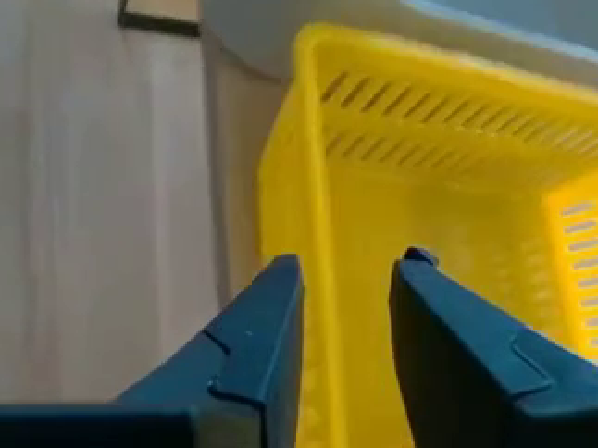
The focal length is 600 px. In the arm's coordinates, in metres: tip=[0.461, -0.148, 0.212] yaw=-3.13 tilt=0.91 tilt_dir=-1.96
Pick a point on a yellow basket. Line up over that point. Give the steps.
Yellow basket: pixel (448, 154)
Going straight down, the gripper lands at: (108, 394)
Offset right in the picture ≈ 0.076 m
Offset up in the picture ≈ 0.069 m
Picture right, in the arm's axes = (cos(yaw), sin(yaw)) = (cos(-3.13), sin(-3.13)) = (-1.000, -0.012)
Picture up, in the arm's axes = (-sin(yaw), cos(yaw)) = (0.012, -1.000)
Move = offset right · picture right + offset up · picture up = 0.076 · (-1.000, -0.012) + 0.069 · (0.012, -1.000) = (-0.075, -0.070) m
Goal = tip + move = (0.461, -0.148) + (-0.075, -0.070) = (0.386, -0.218) m
Distance to move = √((-0.075)² + (-0.070)²) = 0.103 m
Already lined up (within 0.02 m)? 0.103 ≥ 0.02, so no
